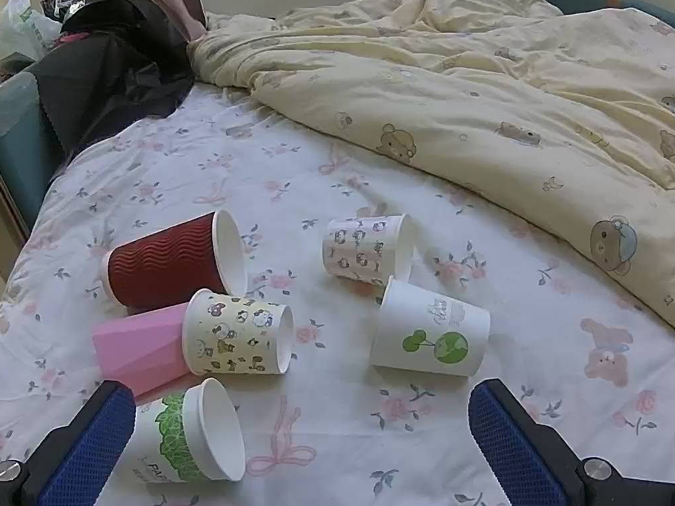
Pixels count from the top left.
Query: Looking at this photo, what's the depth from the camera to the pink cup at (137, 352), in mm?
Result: roughly 290 mm
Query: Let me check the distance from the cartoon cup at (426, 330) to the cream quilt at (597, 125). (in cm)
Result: roughly 42 cm
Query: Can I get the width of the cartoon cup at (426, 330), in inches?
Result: roughly 2 in
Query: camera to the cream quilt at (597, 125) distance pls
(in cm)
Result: roughly 42 cm
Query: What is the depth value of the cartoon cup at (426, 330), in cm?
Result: roughly 27 cm
